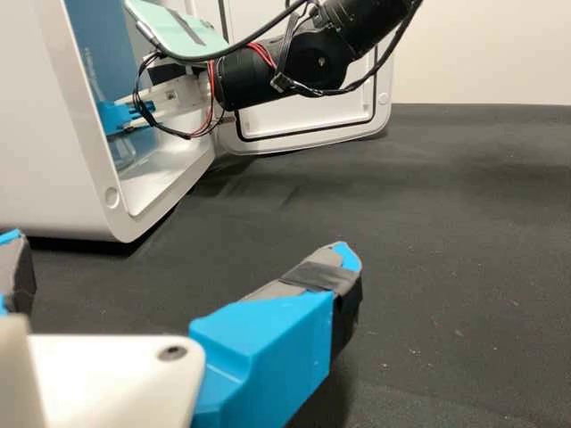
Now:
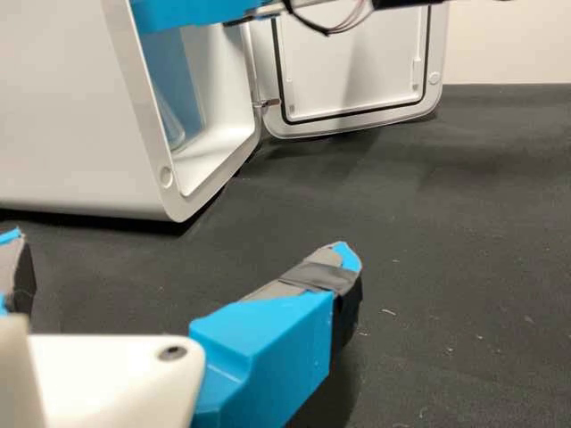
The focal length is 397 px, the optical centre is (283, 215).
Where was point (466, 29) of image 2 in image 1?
[413, 52]
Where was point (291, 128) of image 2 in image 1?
[247, 145]
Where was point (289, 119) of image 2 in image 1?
[245, 136]
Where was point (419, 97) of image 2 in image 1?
[370, 116]
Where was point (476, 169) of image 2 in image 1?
[419, 187]
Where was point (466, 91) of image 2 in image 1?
[414, 110]
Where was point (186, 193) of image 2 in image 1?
[135, 213]
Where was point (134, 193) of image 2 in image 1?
[78, 214]
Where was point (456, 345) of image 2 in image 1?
[390, 360]
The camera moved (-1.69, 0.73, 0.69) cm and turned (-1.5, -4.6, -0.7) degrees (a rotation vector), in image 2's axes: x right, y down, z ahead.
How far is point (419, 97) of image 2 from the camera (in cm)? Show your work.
Match in image 1: (370, 116)
Lens distortion: small
With the camera's turn undone = (370, 116) rotated by (1.5, 4.6, 0.7) degrees = (406, 104)
Shift in x = 406 − 419 = -13 px
Pixels from centre = 406 − 283 = 123 px
Depth = (focal length × move right − pixels from centre × move ahead) / shift = (397 × (-1.69) − 123 × 0.69) / (-13) = (-670.93 − 84.87) / (-13) = -755.8 / (-13) = 58.1 cm
